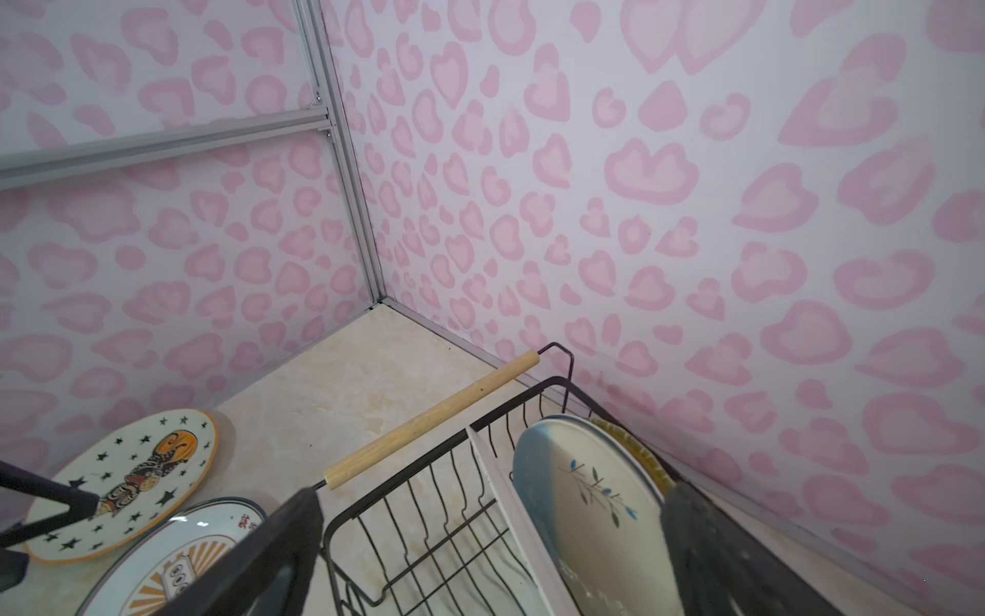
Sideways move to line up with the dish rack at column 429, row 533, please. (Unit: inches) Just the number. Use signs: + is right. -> -3.0
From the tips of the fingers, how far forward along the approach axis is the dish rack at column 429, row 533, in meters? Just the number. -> 0.219
